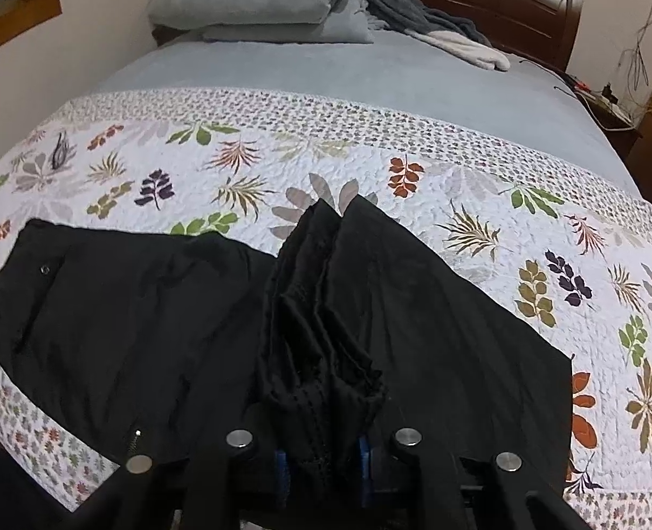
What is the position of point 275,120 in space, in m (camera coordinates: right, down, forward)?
(-0.097, -0.286, 0.603)

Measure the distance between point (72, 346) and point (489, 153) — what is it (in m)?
0.703

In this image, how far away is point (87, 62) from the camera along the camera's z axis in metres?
1.083

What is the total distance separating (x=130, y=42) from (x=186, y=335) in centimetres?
195.5

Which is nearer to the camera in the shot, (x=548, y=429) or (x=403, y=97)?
(x=548, y=429)

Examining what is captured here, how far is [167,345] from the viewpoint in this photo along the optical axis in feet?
0.867

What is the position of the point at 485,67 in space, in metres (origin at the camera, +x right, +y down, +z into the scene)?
(0.571, -0.722, 0.935)

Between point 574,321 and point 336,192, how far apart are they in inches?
14.52

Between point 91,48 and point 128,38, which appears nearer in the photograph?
point 91,48

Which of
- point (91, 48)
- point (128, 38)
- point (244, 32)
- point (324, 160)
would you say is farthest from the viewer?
point (128, 38)

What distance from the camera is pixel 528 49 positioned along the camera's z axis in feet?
4.026

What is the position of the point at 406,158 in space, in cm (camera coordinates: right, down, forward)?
(13.6, -18.2, 53.2)

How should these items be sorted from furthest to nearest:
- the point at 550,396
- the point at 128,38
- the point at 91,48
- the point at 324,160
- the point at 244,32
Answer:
the point at 128,38 > the point at 91,48 > the point at 244,32 > the point at 324,160 > the point at 550,396

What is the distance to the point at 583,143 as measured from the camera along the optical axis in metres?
0.678

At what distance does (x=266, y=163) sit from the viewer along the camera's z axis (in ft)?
1.692

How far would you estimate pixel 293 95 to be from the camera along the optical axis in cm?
67.0

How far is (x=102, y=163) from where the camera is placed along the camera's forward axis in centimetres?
48.9

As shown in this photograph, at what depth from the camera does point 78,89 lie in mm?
1112

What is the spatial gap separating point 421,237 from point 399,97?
452 mm

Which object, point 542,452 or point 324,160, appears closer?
point 542,452

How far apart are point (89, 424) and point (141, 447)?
0.058 meters

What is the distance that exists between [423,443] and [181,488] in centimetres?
6.0

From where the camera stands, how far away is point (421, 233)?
415mm
